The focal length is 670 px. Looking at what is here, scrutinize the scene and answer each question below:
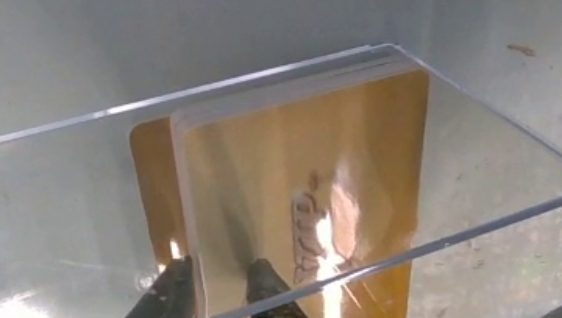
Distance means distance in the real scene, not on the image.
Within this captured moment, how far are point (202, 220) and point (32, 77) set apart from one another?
0.047 m

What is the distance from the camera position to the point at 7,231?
0.525ft

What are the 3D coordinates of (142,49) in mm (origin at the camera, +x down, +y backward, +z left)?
(-23, -141, 29)

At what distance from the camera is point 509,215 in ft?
0.588

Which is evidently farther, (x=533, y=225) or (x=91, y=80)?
(x=533, y=225)

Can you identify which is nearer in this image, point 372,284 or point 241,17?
point 241,17

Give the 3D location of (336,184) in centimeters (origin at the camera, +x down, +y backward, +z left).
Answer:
(0.6, -14.8, -1.2)

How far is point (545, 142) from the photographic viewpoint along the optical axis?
0.569ft

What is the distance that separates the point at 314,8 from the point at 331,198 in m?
0.041

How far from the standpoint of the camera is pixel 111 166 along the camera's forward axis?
6.10 inches

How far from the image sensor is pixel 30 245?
16.3 cm

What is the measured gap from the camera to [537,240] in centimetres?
19.4

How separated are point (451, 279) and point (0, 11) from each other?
13.9 cm

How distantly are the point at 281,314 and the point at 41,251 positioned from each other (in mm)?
82

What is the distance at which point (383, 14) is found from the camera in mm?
147

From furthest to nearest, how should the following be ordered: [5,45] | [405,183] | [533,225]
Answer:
[533,225], [405,183], [5,45]

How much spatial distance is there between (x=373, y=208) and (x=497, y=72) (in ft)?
0.140

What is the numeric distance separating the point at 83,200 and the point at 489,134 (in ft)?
0.326

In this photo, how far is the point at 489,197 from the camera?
0.178m

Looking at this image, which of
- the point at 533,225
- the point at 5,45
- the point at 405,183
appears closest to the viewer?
the point at 5,45

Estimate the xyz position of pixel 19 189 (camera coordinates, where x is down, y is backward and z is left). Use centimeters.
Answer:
(0.7, -15.4, 6.2)

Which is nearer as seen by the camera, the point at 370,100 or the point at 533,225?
the point at 370,100

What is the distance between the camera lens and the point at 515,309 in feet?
0.684
